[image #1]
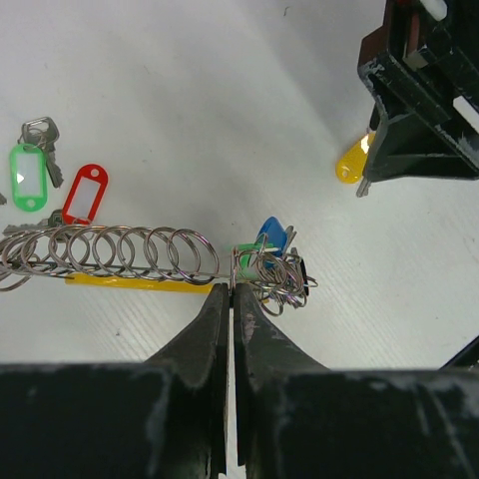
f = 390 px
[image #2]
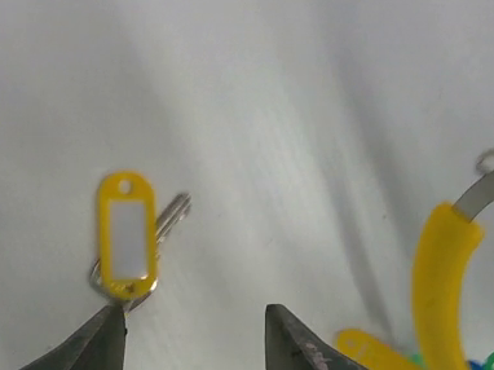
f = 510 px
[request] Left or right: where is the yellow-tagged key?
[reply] left
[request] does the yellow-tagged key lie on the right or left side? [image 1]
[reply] right
